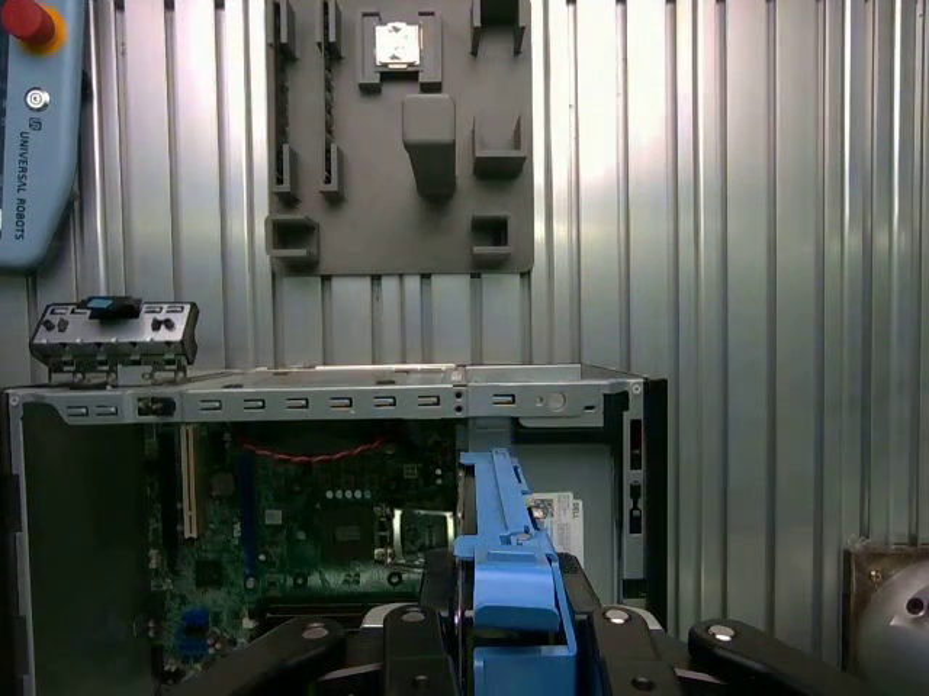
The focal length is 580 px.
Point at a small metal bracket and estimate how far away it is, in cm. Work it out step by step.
Pixel: (115, 338)
Endpoints: (31, 340), (195, 340)
Span in the image = 195 - 31 = 164 px
Physical span: about 9.1 cm
Distance = focal length * physical span / span in the image = 580 * 9.1 / 164 = 32.2 cm
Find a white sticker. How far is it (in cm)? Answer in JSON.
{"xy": [559, 511], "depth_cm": 30.7}
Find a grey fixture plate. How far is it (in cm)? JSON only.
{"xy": [399, 218], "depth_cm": 45.4}
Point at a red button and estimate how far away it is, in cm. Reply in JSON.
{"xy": [29, 22], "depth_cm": 39.9}
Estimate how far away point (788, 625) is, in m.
0.473
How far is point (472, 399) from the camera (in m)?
0.289
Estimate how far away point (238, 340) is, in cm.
46.3
